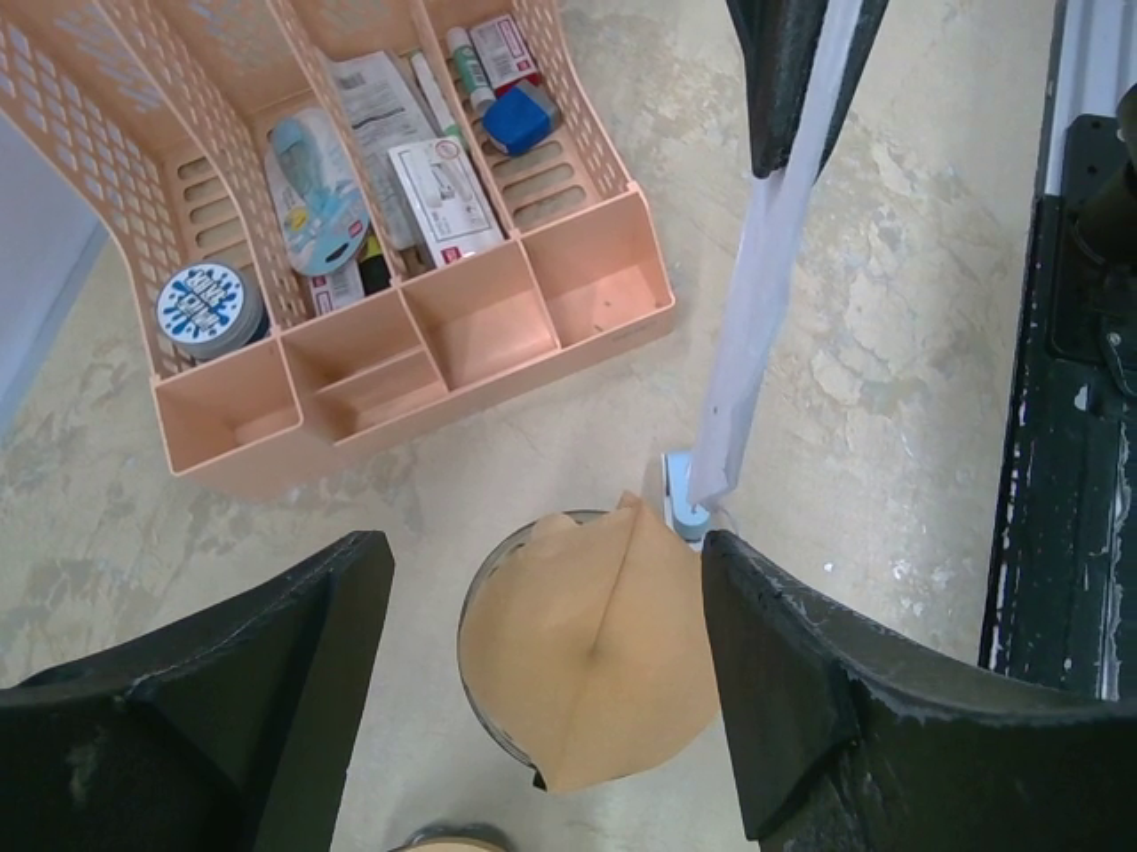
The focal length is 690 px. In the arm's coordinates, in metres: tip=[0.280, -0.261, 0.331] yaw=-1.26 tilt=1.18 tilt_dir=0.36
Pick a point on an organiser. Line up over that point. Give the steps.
Organiser: pixel (581, 297)
Going straight down, the gripper lands at: (604, 620)
Gap right in the image ~ -0.020 m
Gap up in the image ~ 0.238 m
Image right, in the arm's axes = (cos(yaw), sin(yaw)) = (cos(-1.26), sin(-1.26)) = (0.306, -0.952)
Image up, in the arm's axes = (-sin(yaw), cos(yaw)) = (0.952, 0.306)
Move = gap right * image right + gap up * image up = -0.020 * (0.306, -0.952) + 0.238 * (0.952, 0.306) = (0.220, 0.092) m
Goal = tip + move = (0.280, -0.261) + (0.220, 0.092) = (0.500, -0.169) m
Distance to move = sqrt(0.220**2 + 0.092**2) = 0.238 m
Lined up before the move (within 0.02 m)? 0.238 >= 0.02, so no
